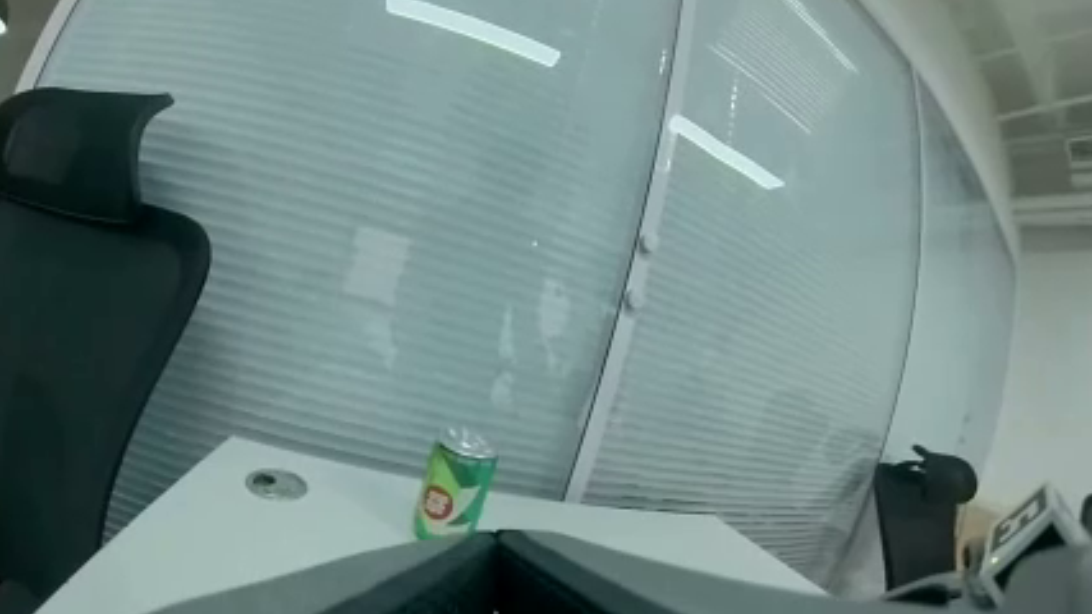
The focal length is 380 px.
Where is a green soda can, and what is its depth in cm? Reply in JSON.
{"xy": [461, 461], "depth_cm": 34.6}
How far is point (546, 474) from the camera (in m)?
0.617
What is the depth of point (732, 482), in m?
0.723
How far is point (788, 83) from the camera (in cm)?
65.3
